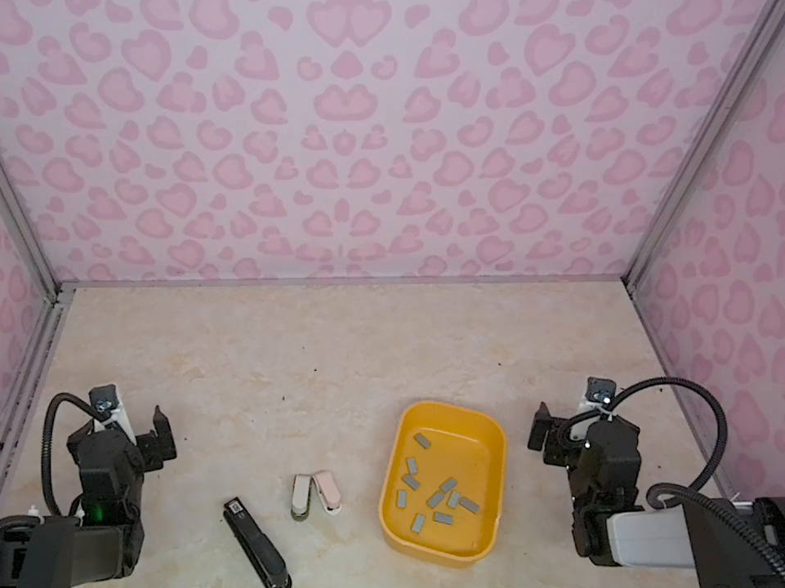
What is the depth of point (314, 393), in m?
1.065
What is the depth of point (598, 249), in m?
1.223
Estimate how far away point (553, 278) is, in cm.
125.7
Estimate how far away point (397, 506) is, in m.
0.925
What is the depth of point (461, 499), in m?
0.933
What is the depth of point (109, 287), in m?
1.240
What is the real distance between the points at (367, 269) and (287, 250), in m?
0.170
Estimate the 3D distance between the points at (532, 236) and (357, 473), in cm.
58.8
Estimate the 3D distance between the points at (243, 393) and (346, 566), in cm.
34.3
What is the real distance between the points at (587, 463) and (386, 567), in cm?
31.5
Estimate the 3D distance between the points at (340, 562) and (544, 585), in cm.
28.8
